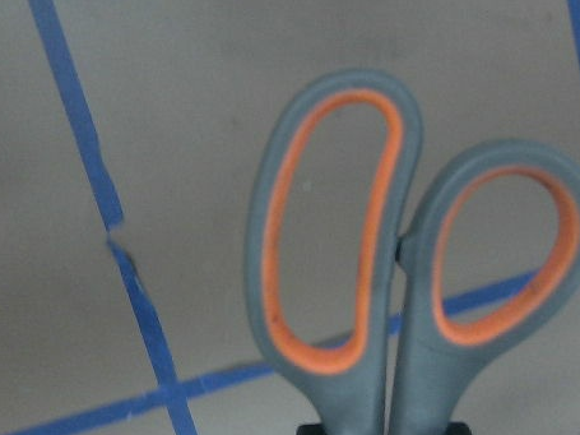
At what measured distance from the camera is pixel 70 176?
0.280 meters

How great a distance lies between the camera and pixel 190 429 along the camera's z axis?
0.294m

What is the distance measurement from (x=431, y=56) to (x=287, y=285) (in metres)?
0.129

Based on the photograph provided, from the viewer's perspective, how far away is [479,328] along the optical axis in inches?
5.24

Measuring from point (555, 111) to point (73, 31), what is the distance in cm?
22.8

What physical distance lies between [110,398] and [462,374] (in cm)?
21.0

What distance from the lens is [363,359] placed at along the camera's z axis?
0.431ft

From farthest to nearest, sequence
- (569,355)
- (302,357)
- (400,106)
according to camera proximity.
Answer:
1. (569,355)
2. (400,106)
3. (302,357)

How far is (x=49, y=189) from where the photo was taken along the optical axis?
28.1 cm

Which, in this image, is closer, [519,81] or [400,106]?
[400,106]

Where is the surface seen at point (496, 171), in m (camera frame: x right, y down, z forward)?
(0.052, -0.012, 0.146)

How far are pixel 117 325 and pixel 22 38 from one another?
13.6cm

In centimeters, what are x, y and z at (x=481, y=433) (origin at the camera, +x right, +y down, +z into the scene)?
(10.1, 11.4, 30.1)

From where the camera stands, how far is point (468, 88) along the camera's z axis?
283mm

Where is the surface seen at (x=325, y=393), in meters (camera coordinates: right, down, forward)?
(0.008, 0.040, 0.133)

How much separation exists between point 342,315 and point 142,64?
0.150m

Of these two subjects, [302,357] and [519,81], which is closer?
[302,357]

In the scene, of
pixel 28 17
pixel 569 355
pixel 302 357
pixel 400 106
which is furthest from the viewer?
pixel 569 355

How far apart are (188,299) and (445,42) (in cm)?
17.3

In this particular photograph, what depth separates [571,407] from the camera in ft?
0.990

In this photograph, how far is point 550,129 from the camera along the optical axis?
0.286 meters

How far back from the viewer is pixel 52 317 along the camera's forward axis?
0.939ft

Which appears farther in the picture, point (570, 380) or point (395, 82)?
point (570, 380)
